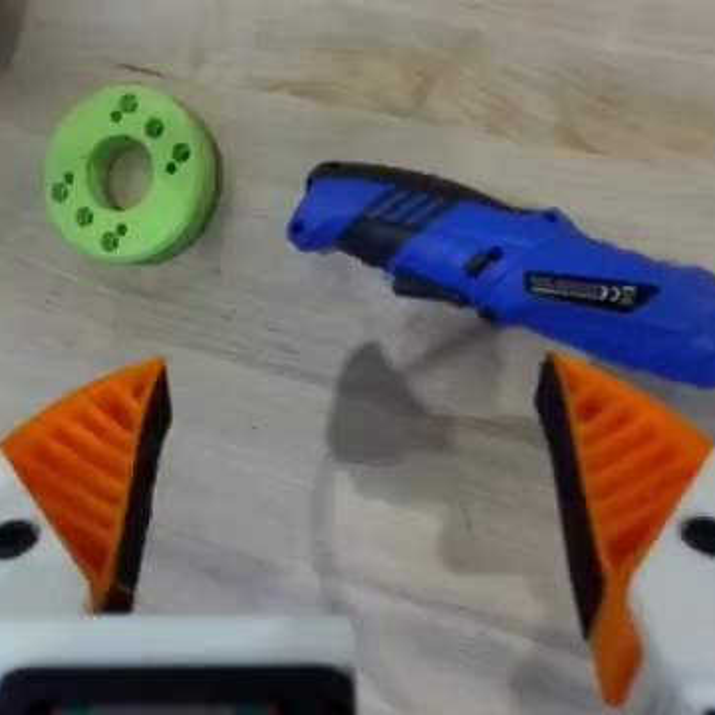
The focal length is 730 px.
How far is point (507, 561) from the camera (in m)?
0.339
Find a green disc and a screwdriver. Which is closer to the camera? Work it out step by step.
Green disc: pixel (130, 116), depth ≈ 35.7 cm
Screwdriver: pixel (497, 259), depth ≈ 29.5 cm
Compare the depths: 29.5 < 35.7
Answer: screwdriver
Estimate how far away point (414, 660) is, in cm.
34.9
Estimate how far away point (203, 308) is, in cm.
37.2
